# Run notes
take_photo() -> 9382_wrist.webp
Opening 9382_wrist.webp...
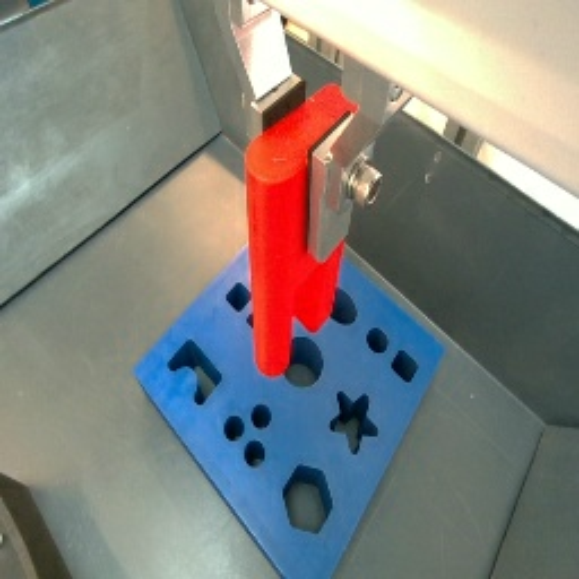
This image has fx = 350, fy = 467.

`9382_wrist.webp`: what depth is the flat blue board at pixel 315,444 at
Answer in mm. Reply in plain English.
Its depth is about 321 millimetres.

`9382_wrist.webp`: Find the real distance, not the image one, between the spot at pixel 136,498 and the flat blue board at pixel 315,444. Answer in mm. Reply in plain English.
Close to 180 millimetres.

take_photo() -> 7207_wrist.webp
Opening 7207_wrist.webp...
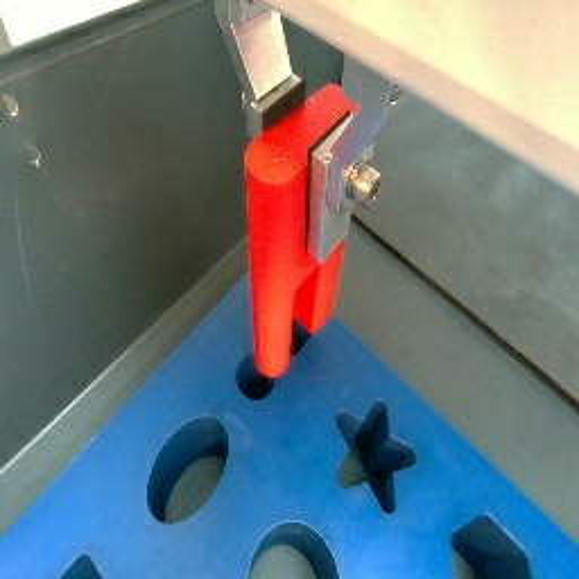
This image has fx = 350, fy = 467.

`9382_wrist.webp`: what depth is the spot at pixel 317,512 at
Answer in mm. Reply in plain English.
About 340 millimetres from the camera.

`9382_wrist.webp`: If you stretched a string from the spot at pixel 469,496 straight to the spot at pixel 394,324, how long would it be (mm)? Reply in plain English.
I get 149 millimetres.

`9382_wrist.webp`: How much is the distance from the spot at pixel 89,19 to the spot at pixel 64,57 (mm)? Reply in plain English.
My estimate is 47 millimetres.

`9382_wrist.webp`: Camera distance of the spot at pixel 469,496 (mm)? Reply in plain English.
Looks like 355 millimetres.

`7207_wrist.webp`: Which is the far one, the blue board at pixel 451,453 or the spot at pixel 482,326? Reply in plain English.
The spot at pixel 482,326, I'd say.

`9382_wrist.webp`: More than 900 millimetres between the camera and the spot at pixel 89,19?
nope

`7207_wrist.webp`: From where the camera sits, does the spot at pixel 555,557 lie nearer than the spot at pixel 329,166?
nope

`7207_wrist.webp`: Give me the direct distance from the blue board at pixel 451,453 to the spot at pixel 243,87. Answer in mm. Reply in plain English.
177 millimetres or so.

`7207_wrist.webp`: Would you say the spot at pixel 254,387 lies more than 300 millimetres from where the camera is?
nope

